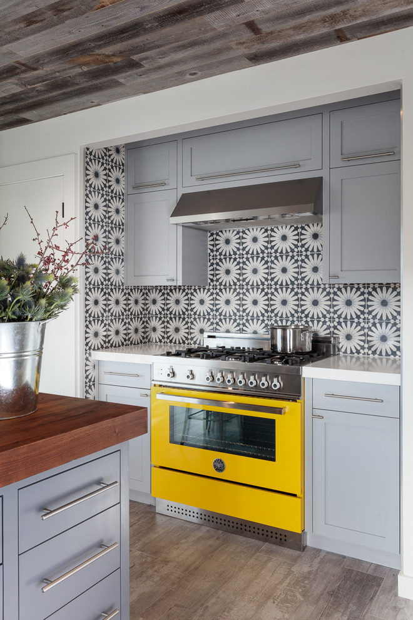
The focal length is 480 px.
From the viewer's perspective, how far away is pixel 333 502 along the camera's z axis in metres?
2.49

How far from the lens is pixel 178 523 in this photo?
2.90 m

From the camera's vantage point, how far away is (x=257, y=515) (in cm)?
267

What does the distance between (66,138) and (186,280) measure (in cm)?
126

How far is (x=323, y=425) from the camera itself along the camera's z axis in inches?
98.9

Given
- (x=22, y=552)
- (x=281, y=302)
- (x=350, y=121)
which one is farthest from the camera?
(x=281, y=302)

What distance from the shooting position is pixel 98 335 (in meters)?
3.38

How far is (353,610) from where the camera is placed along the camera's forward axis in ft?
6.75

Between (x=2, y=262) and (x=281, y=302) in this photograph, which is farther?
(x=281, y=302)

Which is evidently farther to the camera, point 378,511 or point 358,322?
point 358,322

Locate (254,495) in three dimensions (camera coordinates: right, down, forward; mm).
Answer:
(265, 1028, 2682)

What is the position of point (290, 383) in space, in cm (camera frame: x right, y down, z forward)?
(44, 39, 257)

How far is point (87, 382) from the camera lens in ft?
10.7

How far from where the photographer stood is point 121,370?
127 inches

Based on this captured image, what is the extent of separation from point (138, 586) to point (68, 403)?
3.95 ft

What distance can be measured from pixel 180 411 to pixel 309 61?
2038mm

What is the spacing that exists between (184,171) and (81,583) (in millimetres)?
2577

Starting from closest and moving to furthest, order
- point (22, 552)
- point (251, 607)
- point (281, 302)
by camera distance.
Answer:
point (22, 552) < point (251, 607) < point (281, 302)

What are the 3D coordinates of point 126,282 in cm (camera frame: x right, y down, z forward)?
(-60, -21, 359)

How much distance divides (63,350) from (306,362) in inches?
64.7

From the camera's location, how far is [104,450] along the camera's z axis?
141 centimetres

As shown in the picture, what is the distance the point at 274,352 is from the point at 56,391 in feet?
4.96

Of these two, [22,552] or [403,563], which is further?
[403,563]
